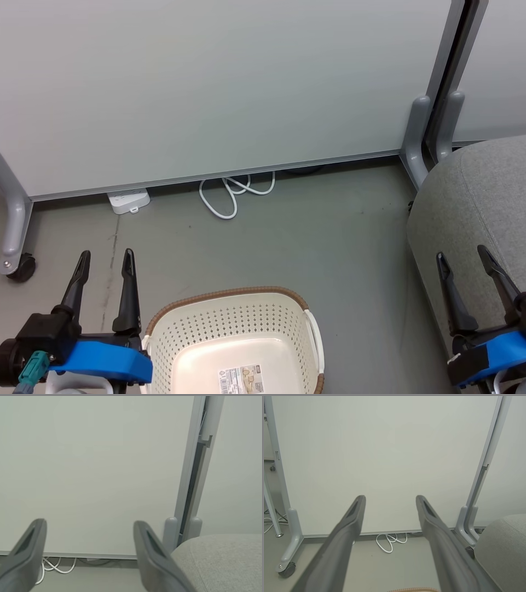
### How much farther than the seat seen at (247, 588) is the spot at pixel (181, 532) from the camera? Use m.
About 0.487 m.

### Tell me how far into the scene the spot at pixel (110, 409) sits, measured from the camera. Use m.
It's about 0.623 m away.

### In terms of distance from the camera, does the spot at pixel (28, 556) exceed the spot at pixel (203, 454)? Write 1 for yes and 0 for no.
0

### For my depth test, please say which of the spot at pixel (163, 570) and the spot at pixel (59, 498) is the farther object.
Looks like the spot at pixel (59, 498).

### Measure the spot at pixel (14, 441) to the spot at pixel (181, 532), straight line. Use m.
Best guess: 0.622 m.

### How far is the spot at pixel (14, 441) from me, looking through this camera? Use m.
Roughly 0.622 m.

